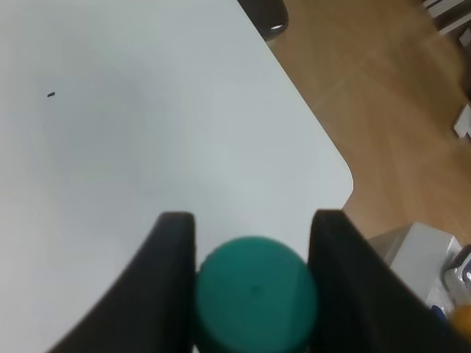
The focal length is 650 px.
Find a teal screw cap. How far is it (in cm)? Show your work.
Pixel: (265, 277)
Opposite edges: (194, 295), (315, 295)
Apparent span = 315 − 194 = 121 px
Actual span ≈ 1.7 cm
Distance from the camera = focal length × actual span ÷ apparent span = 650 × 1.7 ÷ 121 = 9.1 cm
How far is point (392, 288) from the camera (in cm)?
8.4
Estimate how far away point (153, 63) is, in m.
0.41
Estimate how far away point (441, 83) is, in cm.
257.3
